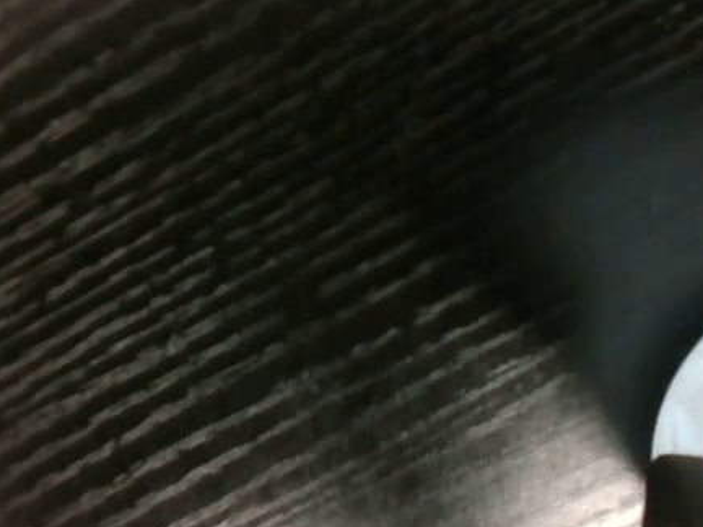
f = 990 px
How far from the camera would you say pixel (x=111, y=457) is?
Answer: 0.160 m
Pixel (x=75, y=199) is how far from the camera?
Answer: 0.153 m
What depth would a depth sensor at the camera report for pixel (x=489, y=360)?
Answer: 0.156 m
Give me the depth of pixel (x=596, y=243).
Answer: 0.153 m
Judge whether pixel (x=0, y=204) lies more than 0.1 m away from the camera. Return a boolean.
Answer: True
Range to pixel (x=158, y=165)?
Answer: 0.152 m
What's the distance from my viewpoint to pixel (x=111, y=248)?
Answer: 0.154 m
